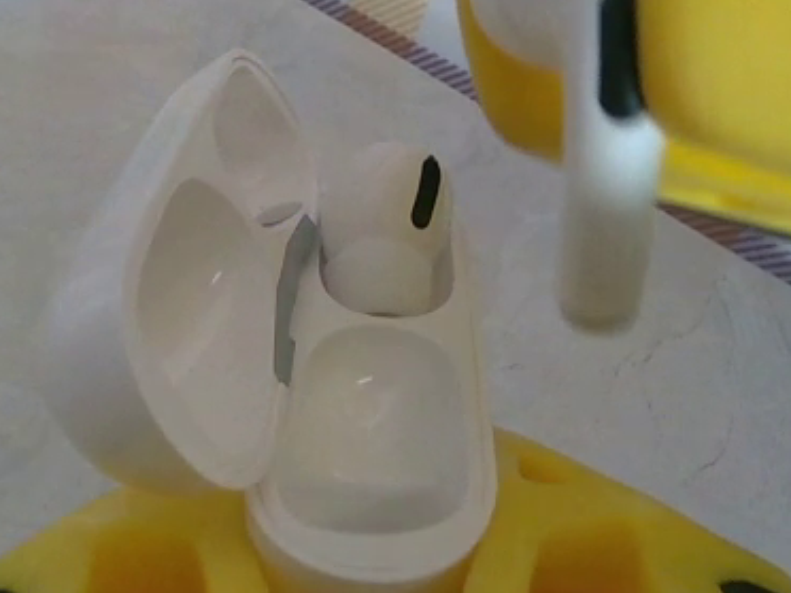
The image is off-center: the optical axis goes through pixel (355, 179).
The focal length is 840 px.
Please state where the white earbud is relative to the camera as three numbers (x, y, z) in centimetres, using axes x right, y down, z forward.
0.4, 0.2, 9.1

